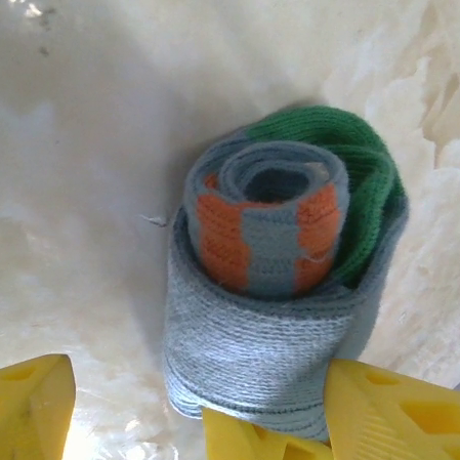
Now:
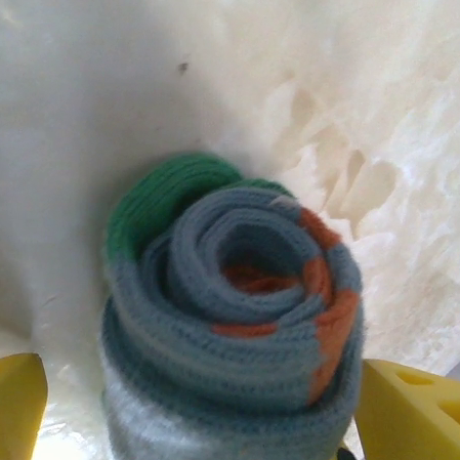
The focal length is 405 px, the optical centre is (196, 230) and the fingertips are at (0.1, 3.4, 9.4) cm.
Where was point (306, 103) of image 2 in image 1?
[432, 19]
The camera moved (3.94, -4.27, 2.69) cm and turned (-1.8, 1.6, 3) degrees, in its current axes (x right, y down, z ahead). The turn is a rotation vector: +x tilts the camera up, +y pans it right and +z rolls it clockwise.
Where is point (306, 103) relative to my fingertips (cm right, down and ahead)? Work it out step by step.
Match in image 1: (432, 19)
Lens distortion: small
With the camera's turn undone = (432, 19) rotated by (1.8, -1.6, -3) degrees = (409, -6)
Disparity in y = -6 - 103 = -109 px
Pixels from centre = -6 - 230 = -236 px
Depth = (focal length * move down - pixels from centre * move ahead) / disparity = (405 * (-4.27) - (-236) * 2.69) / (-109) = (-1729.35 - (-634.84)) / (-109) = -1094.51 / (-109) = 10.0 cm
Right of the camera = (x - centre x) * depth / focal length = (306 - 196) * 10.0 / 405 = 2.7 cm
Down from the camera = (y - centre y) * depth / focal length = (103 - 230) * 10.0 / 405 = -3.1 cm
From the fingertips = (right, down, depth) - fingertips = (2.7, -3.1, 10.0) - (0.1, 3.4, 9.4) = (2.6, -6.5, 0.6) cm
Is that point where the fingertips would close? no
